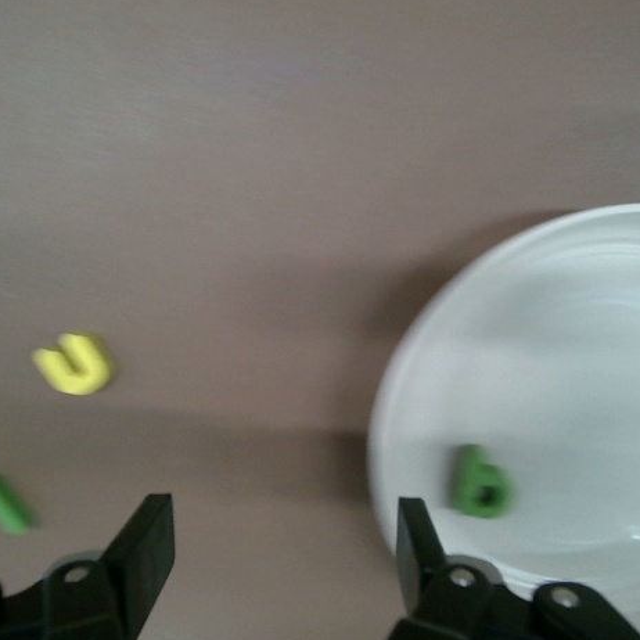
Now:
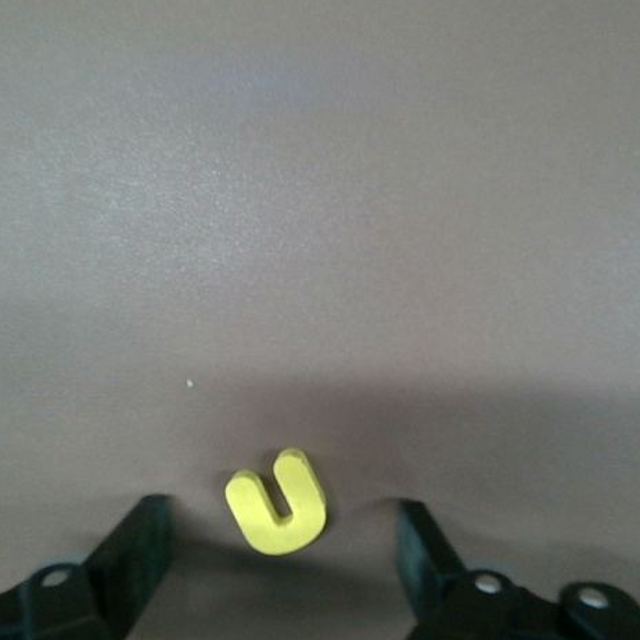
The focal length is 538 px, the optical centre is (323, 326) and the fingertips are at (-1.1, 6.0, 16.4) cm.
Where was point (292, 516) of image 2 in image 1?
[88, 372]
